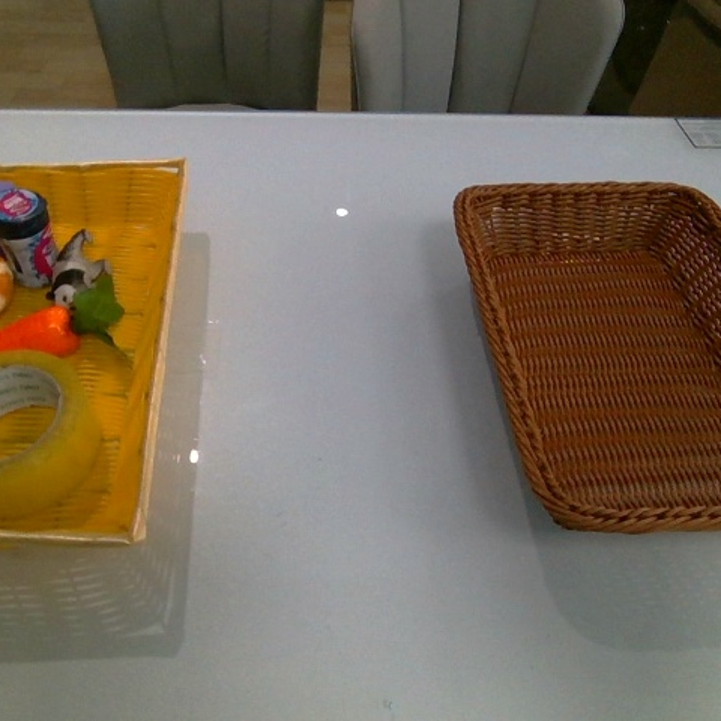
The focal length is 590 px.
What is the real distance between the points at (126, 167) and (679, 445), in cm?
56.7
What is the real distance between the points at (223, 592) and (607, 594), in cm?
26.6
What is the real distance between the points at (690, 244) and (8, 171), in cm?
67.2
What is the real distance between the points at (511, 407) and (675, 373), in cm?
19.4
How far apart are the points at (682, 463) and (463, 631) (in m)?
0.212
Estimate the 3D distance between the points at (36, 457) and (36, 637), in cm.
11.7
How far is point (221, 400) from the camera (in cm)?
49.0
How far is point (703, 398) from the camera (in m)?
0.481
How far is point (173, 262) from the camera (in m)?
0.496
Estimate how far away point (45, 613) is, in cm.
37.8
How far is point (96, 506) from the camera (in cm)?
41.0
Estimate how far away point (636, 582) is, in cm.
40.4
